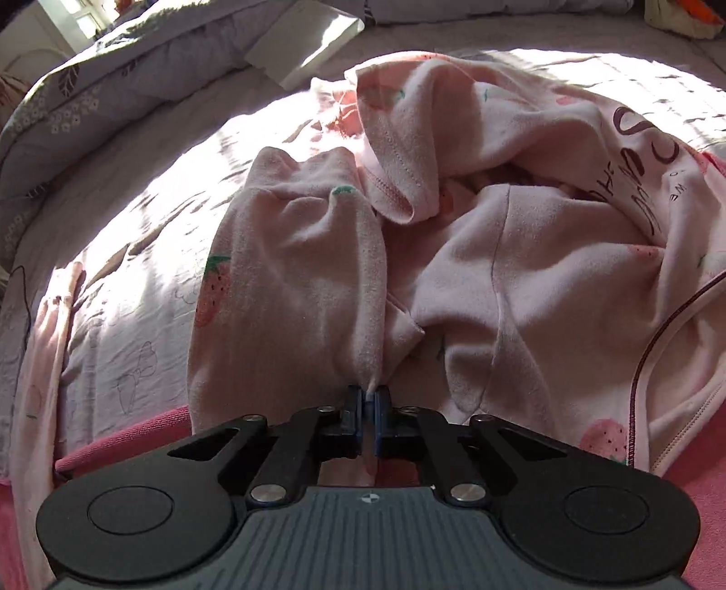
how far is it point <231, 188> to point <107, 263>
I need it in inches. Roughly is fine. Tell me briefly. Close to 6 inches.
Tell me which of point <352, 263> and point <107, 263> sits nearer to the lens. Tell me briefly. The closer one is point <352, 263>.
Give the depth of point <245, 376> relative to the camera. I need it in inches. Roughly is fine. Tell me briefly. I'd estimate 5 inches.
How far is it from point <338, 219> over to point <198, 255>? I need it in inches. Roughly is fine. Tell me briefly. Looks like 6 inches.
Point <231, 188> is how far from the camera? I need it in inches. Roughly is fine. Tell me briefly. The depth is 11 inches.
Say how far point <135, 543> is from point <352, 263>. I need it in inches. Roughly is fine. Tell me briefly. Best guess: 5 inches.
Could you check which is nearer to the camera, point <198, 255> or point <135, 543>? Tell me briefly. Point <135, 543> is closer to the camera.
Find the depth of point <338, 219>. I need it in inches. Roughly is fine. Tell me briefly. Roughly 6 inches.
